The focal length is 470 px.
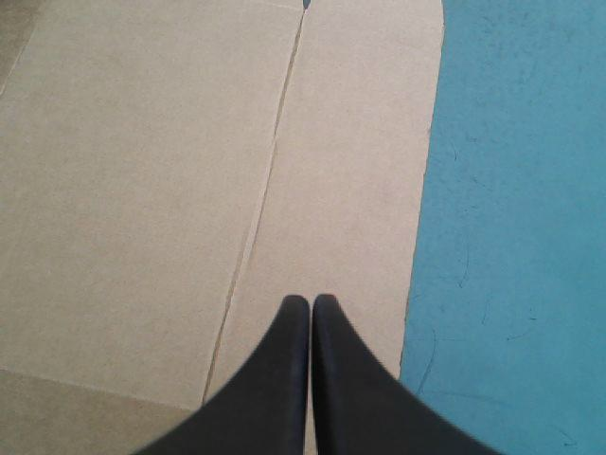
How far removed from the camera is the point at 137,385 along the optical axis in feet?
0.847

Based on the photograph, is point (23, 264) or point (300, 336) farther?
point (23, 264)

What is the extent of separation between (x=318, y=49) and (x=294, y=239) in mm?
141

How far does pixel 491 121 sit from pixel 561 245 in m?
0.090

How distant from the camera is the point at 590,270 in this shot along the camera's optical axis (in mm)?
280

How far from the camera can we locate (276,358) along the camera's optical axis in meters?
0.087

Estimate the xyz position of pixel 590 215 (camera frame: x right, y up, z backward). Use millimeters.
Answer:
(178, -6, -291)

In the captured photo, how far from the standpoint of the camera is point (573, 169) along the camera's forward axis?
0.302 m

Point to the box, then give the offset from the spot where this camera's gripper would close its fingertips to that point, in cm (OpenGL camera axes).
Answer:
[142, 190], offset (-10.2, 4.2, -17.4)

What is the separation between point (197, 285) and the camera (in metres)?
0.277

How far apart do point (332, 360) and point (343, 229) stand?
204mm

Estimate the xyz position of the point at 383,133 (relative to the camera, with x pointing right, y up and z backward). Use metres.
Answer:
(0.054, 0.048, -0.311)

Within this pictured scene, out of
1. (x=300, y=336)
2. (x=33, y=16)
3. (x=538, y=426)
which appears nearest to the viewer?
(x=300, y=336)

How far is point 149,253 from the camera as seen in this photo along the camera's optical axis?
0.283 metres

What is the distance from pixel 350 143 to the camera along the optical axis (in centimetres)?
30.9

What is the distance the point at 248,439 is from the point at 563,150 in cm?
30.9

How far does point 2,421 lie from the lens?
0.249m
